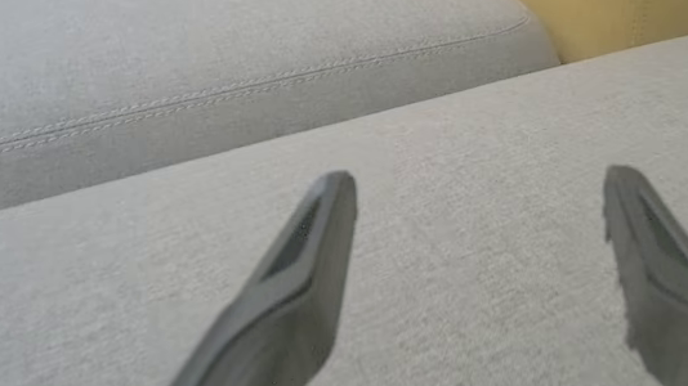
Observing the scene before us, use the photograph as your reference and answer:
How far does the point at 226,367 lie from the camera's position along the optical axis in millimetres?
74

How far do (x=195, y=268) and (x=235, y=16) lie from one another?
13.16 inches

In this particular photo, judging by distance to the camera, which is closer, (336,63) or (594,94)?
(594,94)

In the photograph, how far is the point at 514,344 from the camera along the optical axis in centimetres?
18.4

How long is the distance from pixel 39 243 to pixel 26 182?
191mm

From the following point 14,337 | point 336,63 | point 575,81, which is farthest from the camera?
point 336,63

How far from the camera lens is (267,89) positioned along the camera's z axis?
478 mm

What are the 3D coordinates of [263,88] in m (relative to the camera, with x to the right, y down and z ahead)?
(-0.057, -0.078, 0.478)

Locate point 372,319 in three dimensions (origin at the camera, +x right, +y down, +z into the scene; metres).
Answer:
(0.010, 0.039, 0.201)

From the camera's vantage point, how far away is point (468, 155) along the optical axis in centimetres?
28.0

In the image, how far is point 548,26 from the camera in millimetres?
617

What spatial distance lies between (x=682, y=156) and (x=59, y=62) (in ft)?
1.388

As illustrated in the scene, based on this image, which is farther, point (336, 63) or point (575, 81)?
point (336, 63)

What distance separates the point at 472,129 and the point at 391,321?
0.132 meters

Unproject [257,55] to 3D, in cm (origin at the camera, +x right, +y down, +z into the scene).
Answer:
(-6.4, -10.4, 48.9)

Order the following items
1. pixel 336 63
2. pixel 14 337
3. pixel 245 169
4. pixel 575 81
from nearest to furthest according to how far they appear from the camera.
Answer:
pixel 14 337, pixel 245 169, pixel 575 81, pixel 336 63

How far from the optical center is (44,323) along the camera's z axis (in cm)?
22.6

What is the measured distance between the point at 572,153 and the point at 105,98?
0.329 metres

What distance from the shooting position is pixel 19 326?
22.8cm

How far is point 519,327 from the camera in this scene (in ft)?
0.617

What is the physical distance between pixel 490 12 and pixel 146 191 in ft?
1.221

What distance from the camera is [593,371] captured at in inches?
6.71
